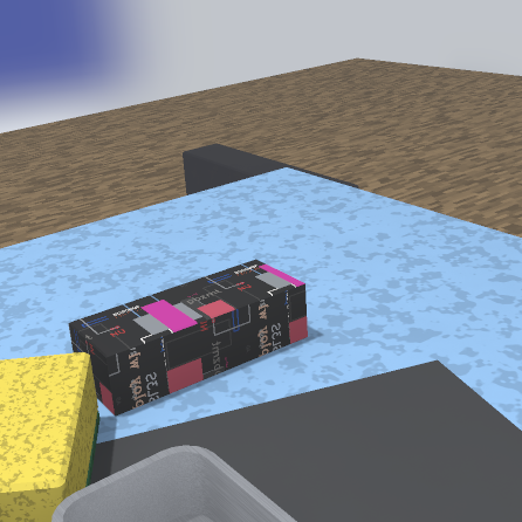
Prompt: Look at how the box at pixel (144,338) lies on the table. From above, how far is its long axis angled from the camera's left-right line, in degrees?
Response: 36°.

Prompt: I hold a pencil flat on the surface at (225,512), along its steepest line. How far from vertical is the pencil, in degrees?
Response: 0°.

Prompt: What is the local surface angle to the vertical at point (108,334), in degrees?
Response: 90°.

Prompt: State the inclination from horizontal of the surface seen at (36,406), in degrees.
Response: 0°.

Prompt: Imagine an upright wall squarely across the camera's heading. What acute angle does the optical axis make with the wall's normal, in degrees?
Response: 23°.

